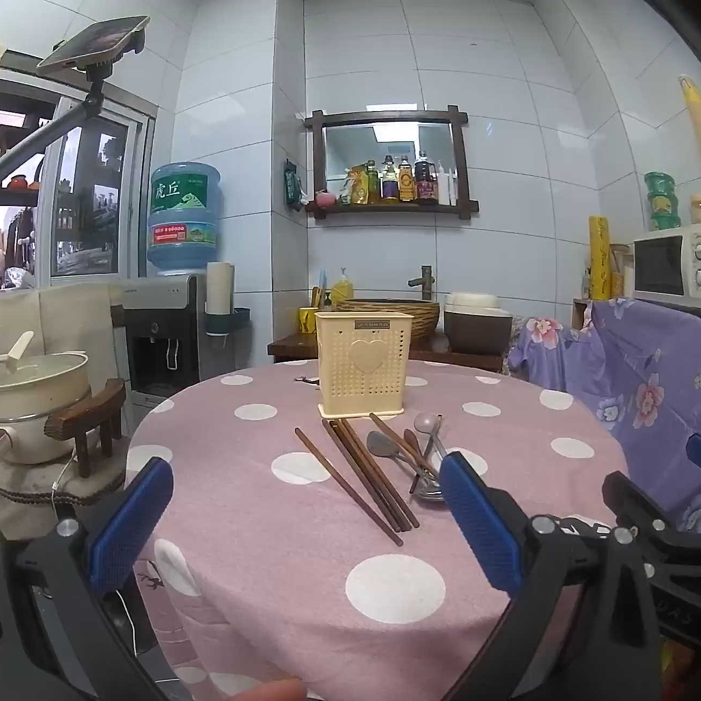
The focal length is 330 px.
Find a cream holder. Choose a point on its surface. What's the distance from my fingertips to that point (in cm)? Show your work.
Where the fingertips would meet: at (305, 449), depth ~ 13.1 cm
Cream holder: at (364, 364), depth ~ 48.5 cm
Forward = object depth - fingertip depth = 48.5 - 13.1 = 35.4 cm
Right of the fingertips ~ 8.6 cm
Down from the fingertips ~ -3.3 cm
Distance = sqrt(forward**2 + right**2 + down**2) = sqrt(35.4**2 + 8.6**2 + (-3.3)**2) = 36.6 cm
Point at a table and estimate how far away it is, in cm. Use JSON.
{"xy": [547, 431], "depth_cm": 39.9}
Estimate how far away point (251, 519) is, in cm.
27.1
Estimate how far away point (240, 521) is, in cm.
26.8
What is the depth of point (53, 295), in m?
0.797
